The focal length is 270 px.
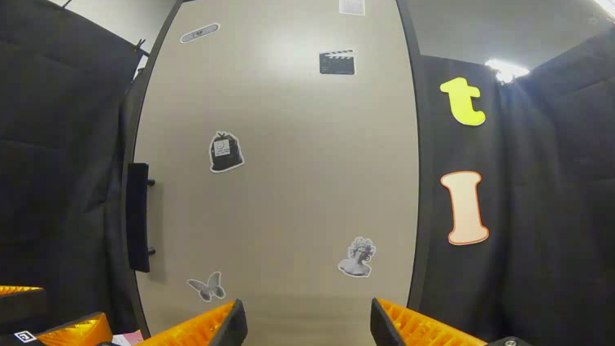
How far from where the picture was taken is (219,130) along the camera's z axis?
28.7 cm

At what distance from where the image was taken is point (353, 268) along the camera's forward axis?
270mm

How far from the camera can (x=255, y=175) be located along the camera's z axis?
11.10 inches

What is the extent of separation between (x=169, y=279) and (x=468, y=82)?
4.227 ft

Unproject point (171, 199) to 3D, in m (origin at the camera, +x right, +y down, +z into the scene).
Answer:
(-0.163, 0.034, 0.280)

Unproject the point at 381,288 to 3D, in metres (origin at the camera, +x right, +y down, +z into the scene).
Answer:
(0.087, 0.151, 0.267)

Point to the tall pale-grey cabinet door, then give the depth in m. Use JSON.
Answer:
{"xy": [274, 197], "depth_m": 0.279}

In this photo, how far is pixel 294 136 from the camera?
0.285 m

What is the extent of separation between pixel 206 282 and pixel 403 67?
0.385 meters

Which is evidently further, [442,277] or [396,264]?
[442,277]

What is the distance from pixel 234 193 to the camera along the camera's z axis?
28.0 cm

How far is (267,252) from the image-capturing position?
0.274 meters

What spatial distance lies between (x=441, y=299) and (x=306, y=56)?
3.519 feet

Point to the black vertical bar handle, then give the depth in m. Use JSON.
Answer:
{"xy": [137, 216], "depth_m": 0.256}

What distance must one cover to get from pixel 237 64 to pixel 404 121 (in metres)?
0.218

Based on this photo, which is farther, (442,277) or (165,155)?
(442,277)

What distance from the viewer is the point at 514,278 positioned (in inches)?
23.10

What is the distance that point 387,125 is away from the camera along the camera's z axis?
11.11 inches
